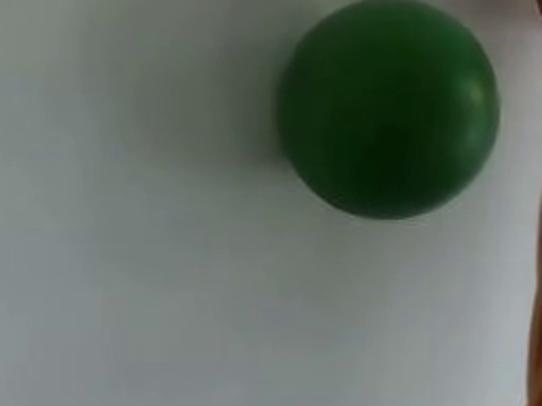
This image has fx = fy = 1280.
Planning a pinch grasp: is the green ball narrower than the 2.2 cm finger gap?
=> no
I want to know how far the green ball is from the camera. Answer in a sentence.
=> The green ball sits 25.3 cm from the camera.
